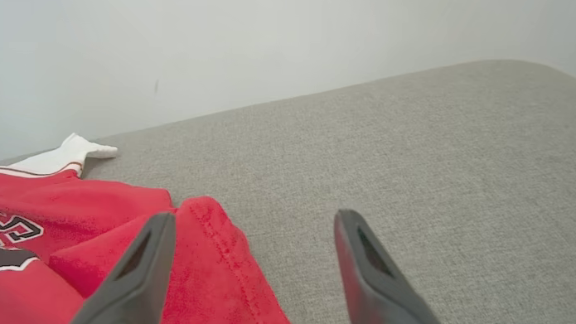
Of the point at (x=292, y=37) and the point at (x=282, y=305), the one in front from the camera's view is the point at (x=282, y=305).
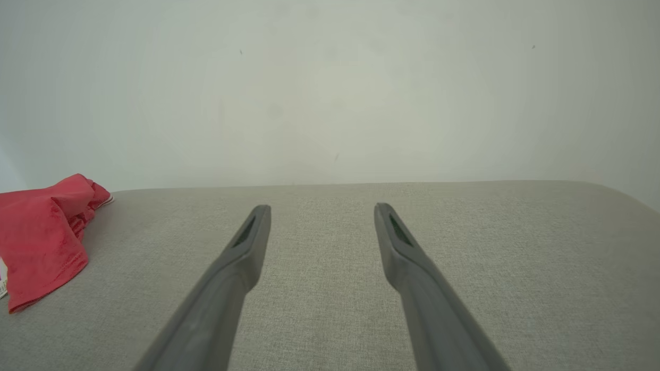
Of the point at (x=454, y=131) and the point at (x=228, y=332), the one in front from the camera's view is the point at (x=228, y=332).
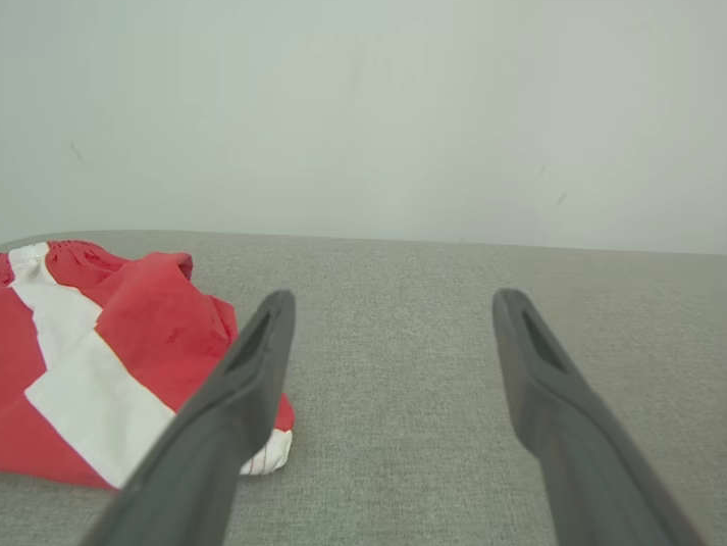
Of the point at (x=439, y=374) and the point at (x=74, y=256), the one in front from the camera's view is the point at (x=439, y=374).
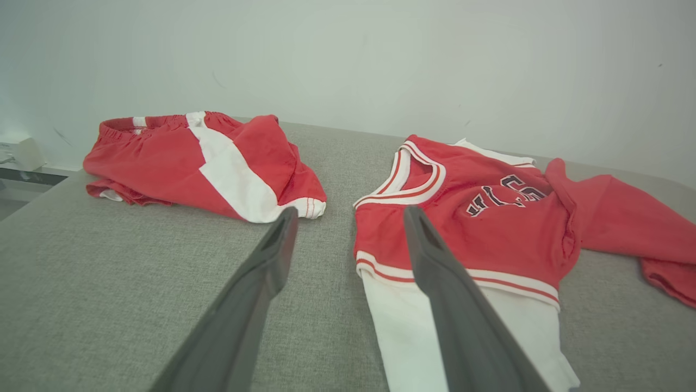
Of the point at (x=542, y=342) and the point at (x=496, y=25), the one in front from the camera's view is the point at (x=542, y=342).
